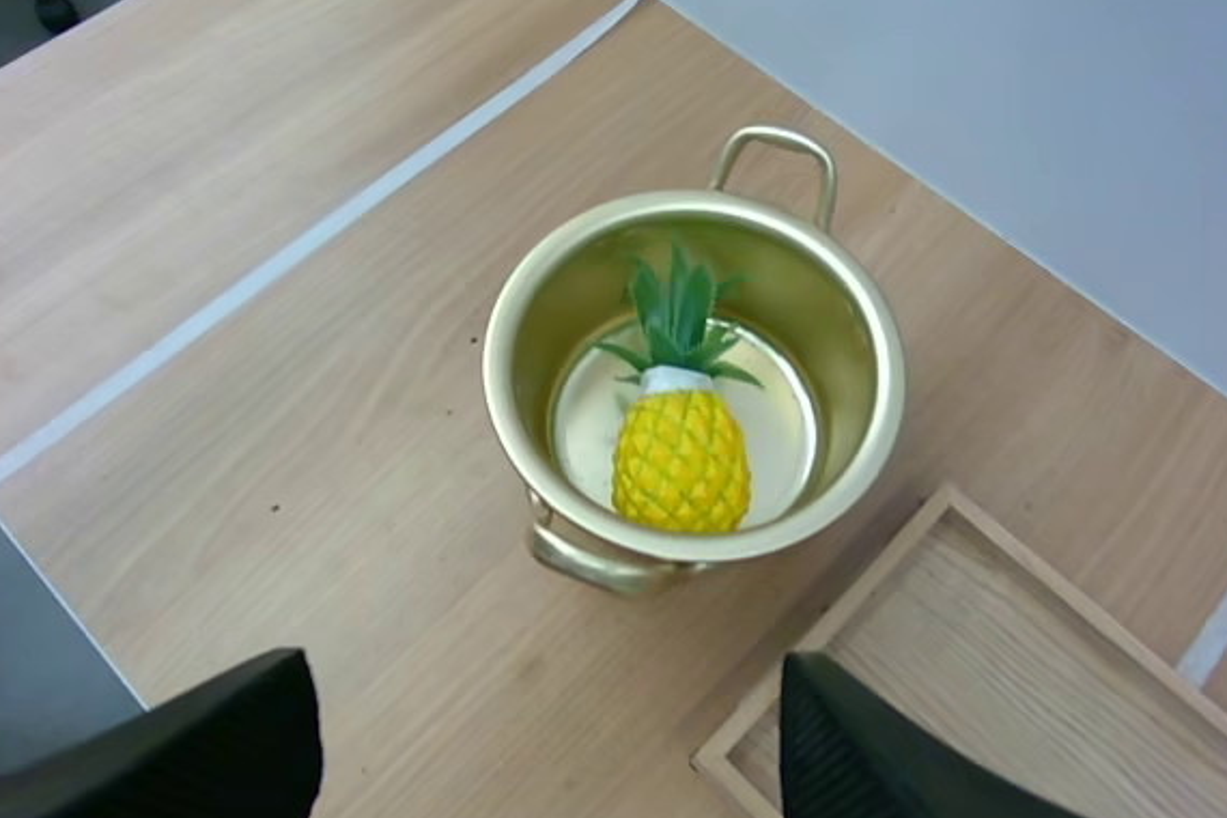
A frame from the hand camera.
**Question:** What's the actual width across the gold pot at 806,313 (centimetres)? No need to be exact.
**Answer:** 16 centimetres

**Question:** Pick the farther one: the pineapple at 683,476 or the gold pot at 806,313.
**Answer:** the gold pot

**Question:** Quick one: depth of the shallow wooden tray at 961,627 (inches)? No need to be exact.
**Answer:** 14 inches

